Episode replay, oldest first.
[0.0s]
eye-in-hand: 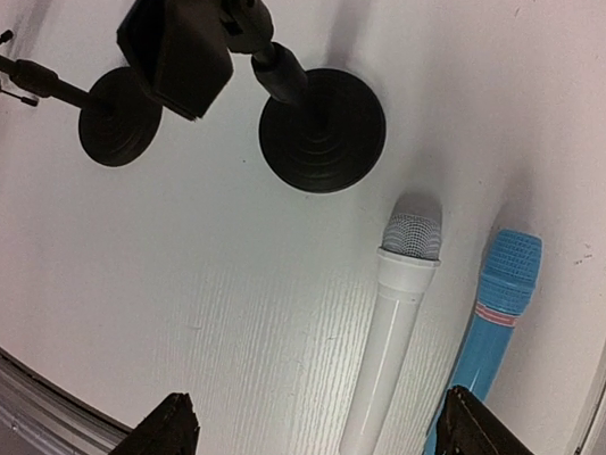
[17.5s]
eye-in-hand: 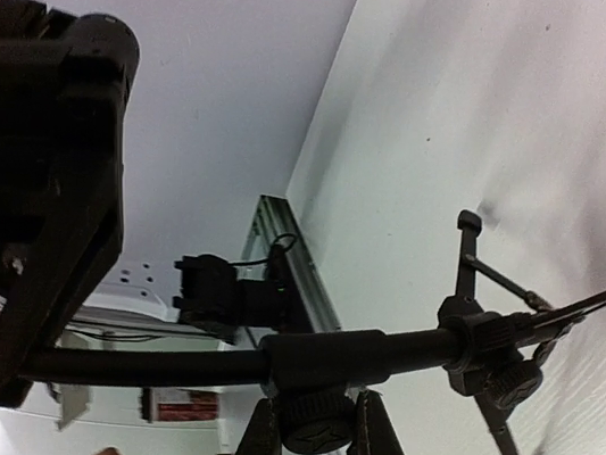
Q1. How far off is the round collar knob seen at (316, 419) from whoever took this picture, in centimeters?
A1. 9.0

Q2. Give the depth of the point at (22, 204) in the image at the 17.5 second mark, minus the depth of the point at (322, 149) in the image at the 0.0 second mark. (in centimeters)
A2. -21.3

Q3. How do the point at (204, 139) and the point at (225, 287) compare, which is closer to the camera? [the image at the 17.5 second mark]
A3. point at (225, 287)

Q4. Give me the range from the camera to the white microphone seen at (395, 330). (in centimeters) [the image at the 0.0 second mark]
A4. 28.3

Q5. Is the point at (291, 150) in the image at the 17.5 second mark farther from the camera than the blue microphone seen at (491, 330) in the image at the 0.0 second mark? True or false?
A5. True

